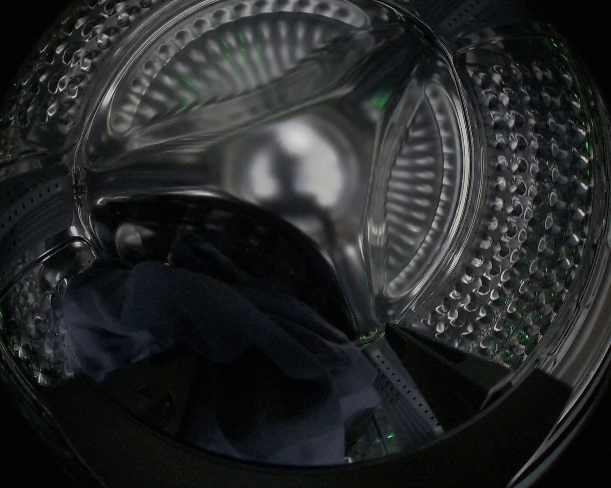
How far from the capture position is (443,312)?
18.6 cm

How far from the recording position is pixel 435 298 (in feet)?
0.676

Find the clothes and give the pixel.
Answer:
[209, 318]

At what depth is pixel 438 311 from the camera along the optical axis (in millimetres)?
194
